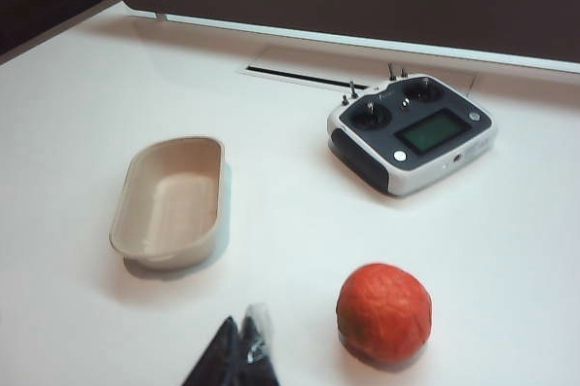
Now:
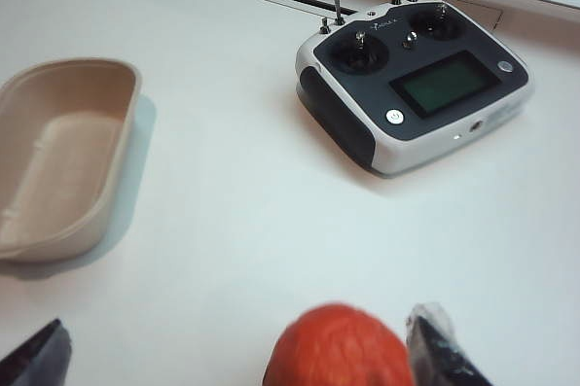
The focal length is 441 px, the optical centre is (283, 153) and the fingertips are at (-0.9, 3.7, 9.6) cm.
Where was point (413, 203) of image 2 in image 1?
[419, 214]
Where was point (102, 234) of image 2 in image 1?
[212, 250]
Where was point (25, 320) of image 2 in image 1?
[173, 305]
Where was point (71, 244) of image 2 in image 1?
[199, 252]
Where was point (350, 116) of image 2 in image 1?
[369, 158]
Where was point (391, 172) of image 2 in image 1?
[402, 194]
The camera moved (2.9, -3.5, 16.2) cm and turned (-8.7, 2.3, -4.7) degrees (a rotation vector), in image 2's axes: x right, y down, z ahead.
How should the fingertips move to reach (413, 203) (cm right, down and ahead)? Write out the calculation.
Same point in image 1: (419, 214)
Lens distortion: small
Corrected for the turn = (419, 214) rotated by (8.7, -2.3, 4.7) degrees = (396, 156)
Shift in y = 156 − 203 = -47 px
Pixels from centre = 156 − 153 = 3 px
Depth = (focal length × move down − pixels from centre × move ahead) ÷ shift = (441 × (-3.5) − 3 × 16.2) ÷ (-47) = (-1543.5 − 48.6) ÷ (-47) = -1592.1 ÷ (-47) = 33.9 cm
Right of the camera = (x − centre x) × depth ÷ focal length = (413 − 283) × 33.9 ÷ 441 = 10.0 cm
Down from the camera = (y − centre y) × depth ÷ focal length = (203 − 153) × 33.9 ÷ 441 = 3.8 cm
From the fingertips = (right, down, depth) − fingertips = (10.0, 3.8, 33.9) − (-0.9, 3.7, 9.6) = (10.9, 0.1, 24.3) cm
Between the fingers? no
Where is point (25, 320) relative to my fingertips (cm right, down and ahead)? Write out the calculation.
Same point in image 1: (173, 305)
Lens distortion: small
Corrected for the turn = (173, 305) rotated by (8.7, -2.3, 4.7) degrees = (149, 225)
Shift in x = 149 − 25 = 124 px
Pixels from centre = 149 − 283 = -134 px
Depth = (focal length × move right − pixels from centre × move ahead) ÷ shift = (441 × 2.9 − (-134) × 16.2) ÷ 124 = (1278.9 − (-2170.8)) ÷ 124 = 3449.7 ÷ 124 = 27.8 cm
Right of the camera = (x − centre x) × depth ÷ focal length = (25 − 283) × 27.8 ÷ 441 = -16.3 cm
Down from the camera = (y − centre y) × depth ÷ focal length = (320 − 153) × 27.8 ÷ 441 = 10.5 cm
From the fingertips = (right, down, depth) − fingertips = (-16.3, 10.5, 27.8) − (-0.9, 3.7, 9.6) = (-15.4, 6.8, 18.2) cm
Between the fingers? no
